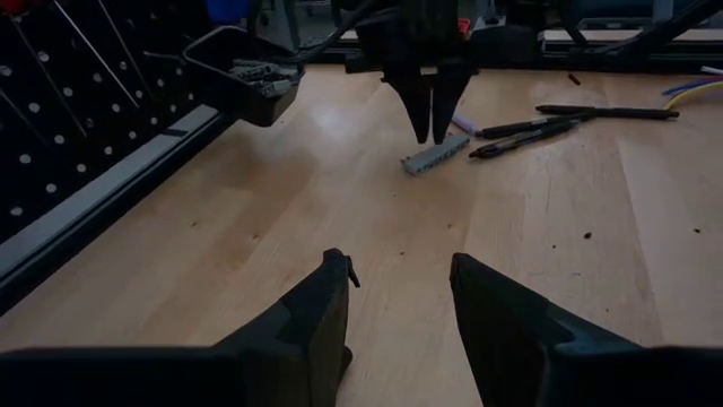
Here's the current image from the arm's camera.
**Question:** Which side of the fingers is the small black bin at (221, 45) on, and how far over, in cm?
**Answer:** 17.8 centimetres left, approximately.

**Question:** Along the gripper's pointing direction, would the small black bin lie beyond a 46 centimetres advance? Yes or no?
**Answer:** no

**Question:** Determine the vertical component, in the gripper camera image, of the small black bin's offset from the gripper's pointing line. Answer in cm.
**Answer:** Just 8.7 centimetres up.

